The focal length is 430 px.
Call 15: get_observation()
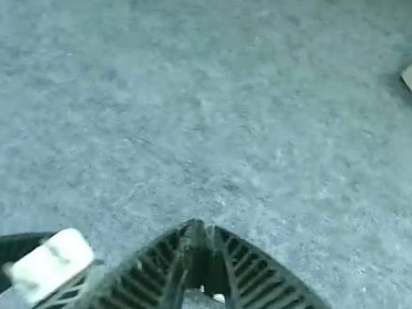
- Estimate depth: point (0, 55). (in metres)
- About 0.323 meters.
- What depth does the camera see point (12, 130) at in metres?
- About 0.316 meters.
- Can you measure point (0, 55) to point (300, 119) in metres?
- About 0.223 meters.
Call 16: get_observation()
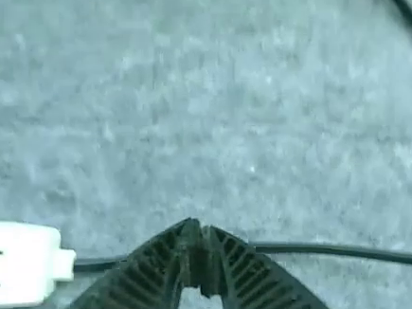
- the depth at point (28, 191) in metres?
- About 0.190 meters.
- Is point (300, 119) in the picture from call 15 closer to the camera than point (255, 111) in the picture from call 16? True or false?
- False.
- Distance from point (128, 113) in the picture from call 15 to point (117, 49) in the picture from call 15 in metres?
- About 0.049 meters.
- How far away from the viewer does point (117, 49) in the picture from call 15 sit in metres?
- About 0.323 meters.
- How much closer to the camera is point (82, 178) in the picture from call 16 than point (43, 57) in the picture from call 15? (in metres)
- 0.132 meters.
